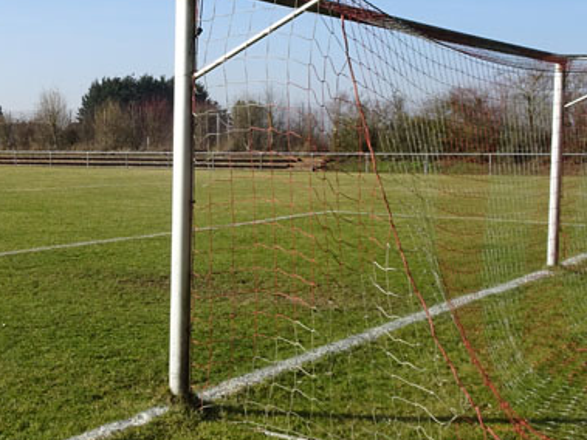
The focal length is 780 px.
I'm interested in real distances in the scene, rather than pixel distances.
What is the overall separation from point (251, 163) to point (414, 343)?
1.85 meters

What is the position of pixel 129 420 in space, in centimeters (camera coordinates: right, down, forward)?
(-77, 94, 360)

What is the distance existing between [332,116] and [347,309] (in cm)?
216

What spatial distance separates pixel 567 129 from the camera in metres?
9.31

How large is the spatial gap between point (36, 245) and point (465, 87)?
5.16 metres

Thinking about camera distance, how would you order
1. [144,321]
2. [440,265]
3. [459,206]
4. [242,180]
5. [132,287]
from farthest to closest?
[242,180] > [459,206] > [440,265] > [132,287] > [144,321]

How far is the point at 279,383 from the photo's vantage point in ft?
14.3

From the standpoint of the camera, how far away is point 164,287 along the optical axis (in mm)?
6923

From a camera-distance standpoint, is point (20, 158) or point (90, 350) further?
point (20, 158)

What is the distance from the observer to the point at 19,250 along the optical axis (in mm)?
8760

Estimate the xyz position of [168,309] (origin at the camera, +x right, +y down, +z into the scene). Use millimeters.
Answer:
(-989, 702, 6094)

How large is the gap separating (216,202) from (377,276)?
9401 millimetres

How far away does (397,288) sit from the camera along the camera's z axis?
7.59 metres

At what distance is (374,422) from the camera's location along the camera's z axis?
3.87 m

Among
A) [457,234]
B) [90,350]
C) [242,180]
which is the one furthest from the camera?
[242,180]

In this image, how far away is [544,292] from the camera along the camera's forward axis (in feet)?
24.6

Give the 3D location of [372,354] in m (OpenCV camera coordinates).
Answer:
(0.46, 0.82, 5.03)

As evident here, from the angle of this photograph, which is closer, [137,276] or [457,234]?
[137,276]

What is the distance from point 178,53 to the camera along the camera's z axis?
12.3 feet

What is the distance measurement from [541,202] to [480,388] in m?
12.5

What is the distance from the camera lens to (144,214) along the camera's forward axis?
13504mm

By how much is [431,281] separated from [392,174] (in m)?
2.79

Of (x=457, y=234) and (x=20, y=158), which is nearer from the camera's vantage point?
(x=457, y=234)
